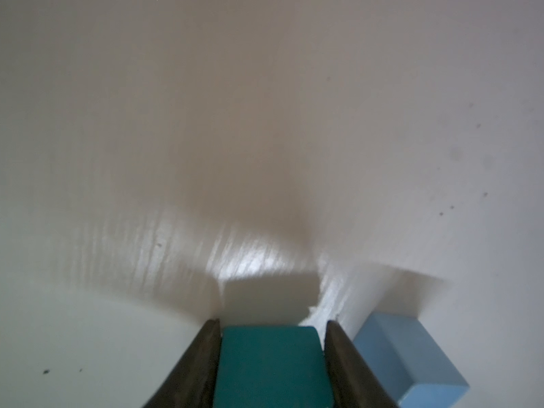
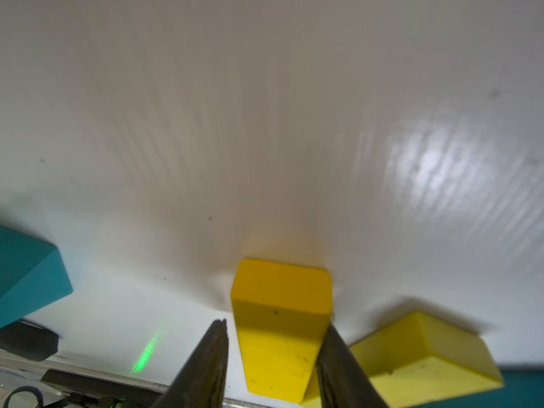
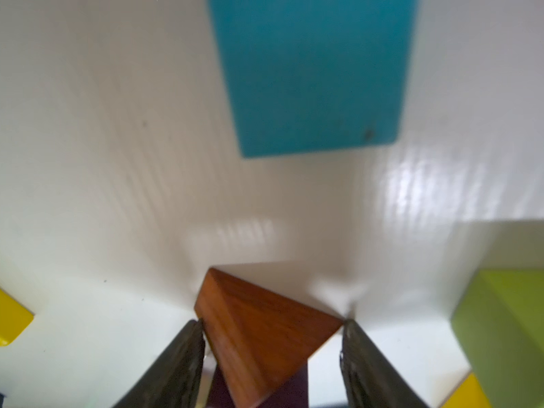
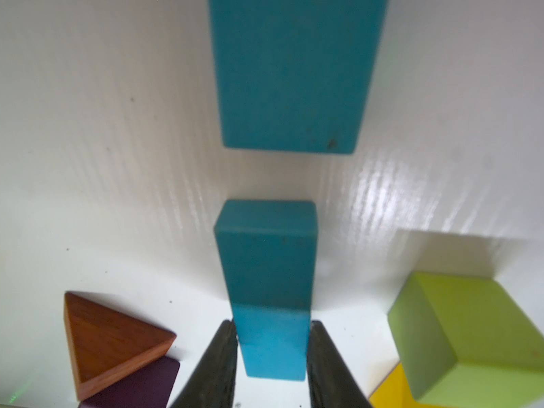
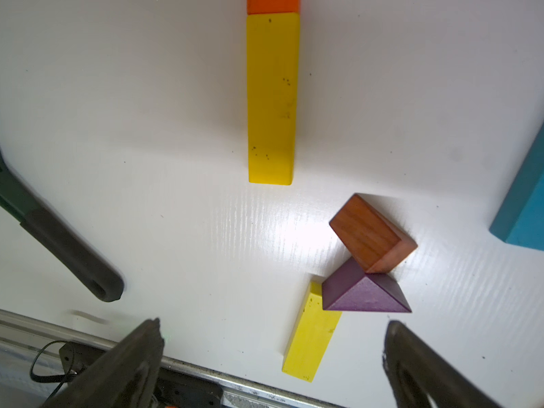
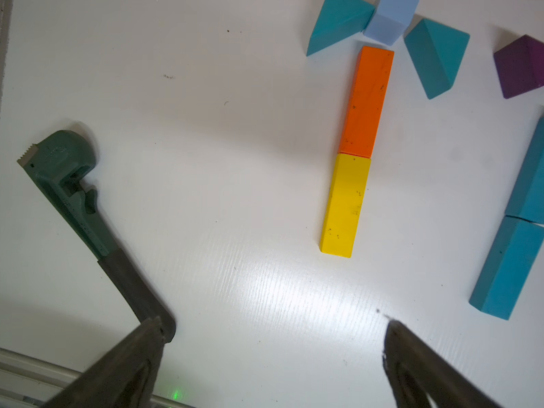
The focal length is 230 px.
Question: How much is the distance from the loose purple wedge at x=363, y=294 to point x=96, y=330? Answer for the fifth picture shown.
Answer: 11.5 in

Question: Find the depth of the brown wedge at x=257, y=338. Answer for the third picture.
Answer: 3.0 in

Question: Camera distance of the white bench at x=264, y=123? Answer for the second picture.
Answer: 1.9 in

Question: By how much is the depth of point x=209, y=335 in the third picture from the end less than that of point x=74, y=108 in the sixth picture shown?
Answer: 4.2 in

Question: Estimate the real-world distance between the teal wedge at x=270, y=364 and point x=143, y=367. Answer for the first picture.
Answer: 2.4 in

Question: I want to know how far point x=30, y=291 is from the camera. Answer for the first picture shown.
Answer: 3.1 in

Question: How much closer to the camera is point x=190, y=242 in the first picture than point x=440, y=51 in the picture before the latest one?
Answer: 1.8 in

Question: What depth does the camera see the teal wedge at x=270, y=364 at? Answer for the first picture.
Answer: 3.2 in

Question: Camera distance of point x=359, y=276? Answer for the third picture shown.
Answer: 3.0 in

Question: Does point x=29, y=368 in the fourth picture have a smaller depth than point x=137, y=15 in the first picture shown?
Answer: No

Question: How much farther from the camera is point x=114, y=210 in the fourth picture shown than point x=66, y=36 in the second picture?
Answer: 1.5 in

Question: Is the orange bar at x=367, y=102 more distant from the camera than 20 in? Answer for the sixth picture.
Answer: No

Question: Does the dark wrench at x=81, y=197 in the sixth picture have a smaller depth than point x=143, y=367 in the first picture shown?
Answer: No

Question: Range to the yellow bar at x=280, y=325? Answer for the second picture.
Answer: 2.8 in

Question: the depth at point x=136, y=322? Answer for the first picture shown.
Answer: 3.6 in

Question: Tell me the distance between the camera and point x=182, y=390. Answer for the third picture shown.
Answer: 3.1 in

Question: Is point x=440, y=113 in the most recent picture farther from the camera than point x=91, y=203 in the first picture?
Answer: Yes

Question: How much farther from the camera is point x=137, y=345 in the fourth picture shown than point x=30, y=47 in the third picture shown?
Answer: 2.6 in

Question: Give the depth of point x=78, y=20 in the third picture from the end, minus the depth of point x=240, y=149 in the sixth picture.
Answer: -6.9 in

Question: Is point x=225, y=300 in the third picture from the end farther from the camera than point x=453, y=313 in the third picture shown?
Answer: Yes

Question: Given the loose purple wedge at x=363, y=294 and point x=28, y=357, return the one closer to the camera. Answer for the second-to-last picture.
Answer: The loose purple wedge at x=363, y=294

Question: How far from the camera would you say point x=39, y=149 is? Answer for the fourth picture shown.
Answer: 2.8 in

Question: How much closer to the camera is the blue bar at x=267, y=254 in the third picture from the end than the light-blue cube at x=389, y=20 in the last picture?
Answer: 4.7 in

